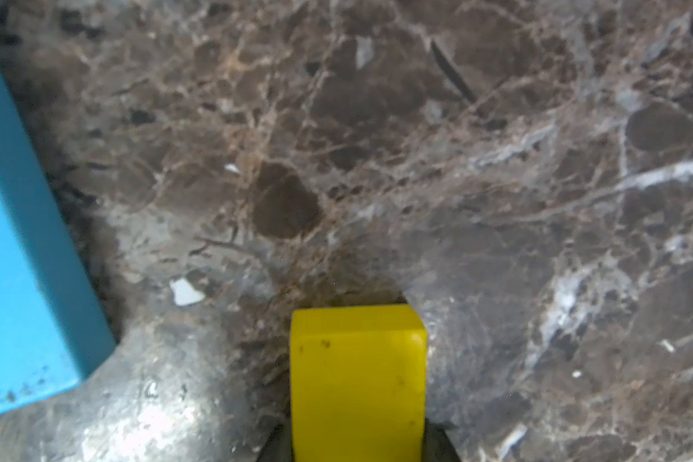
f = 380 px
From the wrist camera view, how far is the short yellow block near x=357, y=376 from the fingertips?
Roughly 2.5 centimeters.
